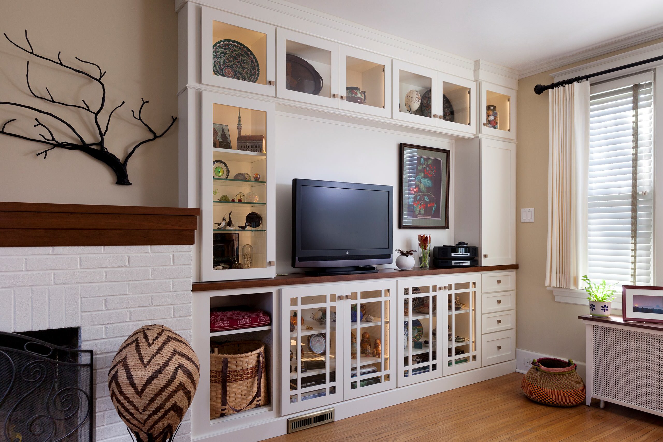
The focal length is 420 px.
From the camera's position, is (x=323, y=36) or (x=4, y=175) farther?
(x=323, y=36)

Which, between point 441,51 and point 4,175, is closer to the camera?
point 4,175

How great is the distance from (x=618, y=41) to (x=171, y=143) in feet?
10.8

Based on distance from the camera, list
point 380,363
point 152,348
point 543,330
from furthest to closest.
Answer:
1. point 543,330
2. point 380,363
3. point 152,348

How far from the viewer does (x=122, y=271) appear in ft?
6.57

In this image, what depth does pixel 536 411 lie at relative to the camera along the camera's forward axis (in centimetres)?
285

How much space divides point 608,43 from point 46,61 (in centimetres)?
377

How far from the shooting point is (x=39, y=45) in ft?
6.97

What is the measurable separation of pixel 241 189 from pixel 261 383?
1.15 meters

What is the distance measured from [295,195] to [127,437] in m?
1.57

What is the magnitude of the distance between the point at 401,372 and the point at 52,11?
3.04 metres

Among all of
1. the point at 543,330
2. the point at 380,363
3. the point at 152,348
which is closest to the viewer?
the point at 152,348

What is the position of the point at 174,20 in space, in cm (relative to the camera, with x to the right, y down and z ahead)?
(-94, -120, 249)

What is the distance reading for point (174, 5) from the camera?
2480 millimetres

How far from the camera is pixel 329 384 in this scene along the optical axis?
105 inches

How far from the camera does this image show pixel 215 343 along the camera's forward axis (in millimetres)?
2512

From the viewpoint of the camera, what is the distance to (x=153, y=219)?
2.06 meters

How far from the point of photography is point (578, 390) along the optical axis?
2930 millimetres

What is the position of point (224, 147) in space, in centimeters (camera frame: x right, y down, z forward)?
(-62, -42, 240)

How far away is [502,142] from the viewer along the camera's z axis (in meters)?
3.72

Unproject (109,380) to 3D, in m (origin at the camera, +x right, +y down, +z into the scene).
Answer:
(-0.90, 0.64, 1.68)

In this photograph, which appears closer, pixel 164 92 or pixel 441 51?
pixel 164 92

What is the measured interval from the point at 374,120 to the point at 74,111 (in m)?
1.88
